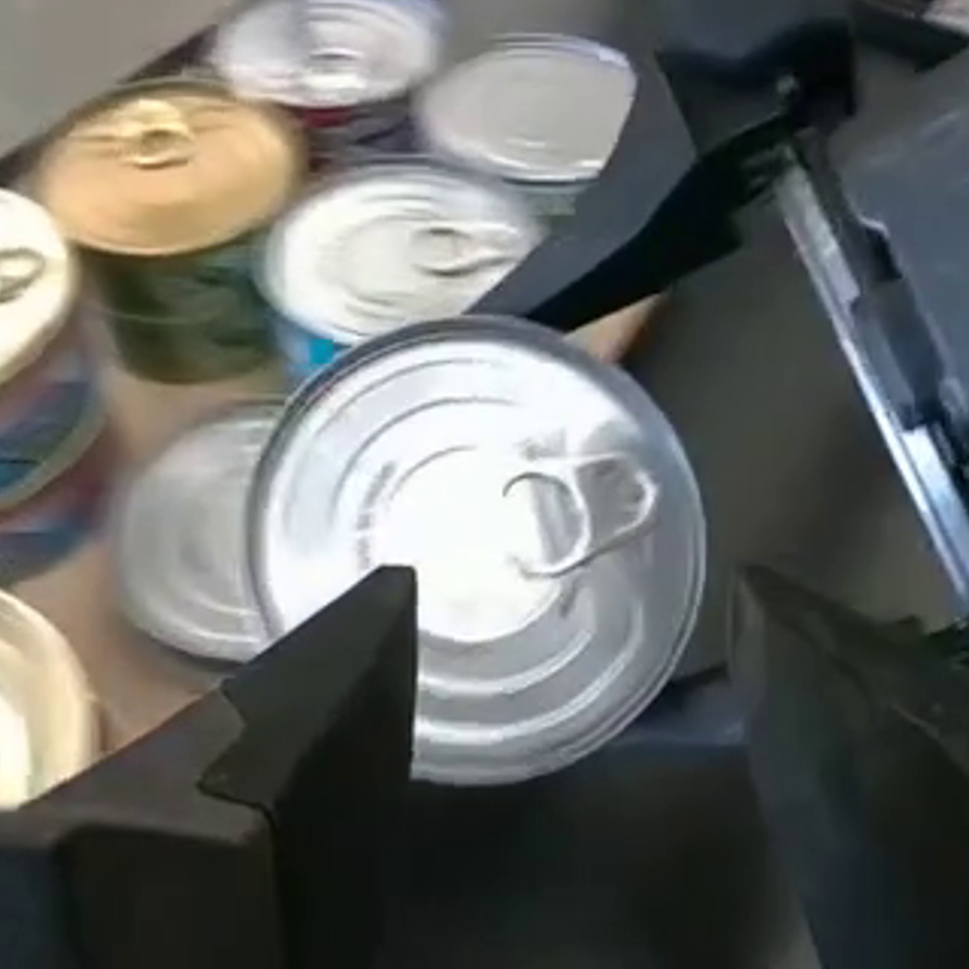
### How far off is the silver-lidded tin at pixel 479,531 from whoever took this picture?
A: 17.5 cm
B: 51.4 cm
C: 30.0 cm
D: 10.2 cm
A

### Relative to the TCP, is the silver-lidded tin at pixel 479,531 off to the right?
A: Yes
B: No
B

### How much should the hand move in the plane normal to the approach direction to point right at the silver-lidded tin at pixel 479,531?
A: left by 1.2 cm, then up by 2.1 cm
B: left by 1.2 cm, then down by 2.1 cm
B

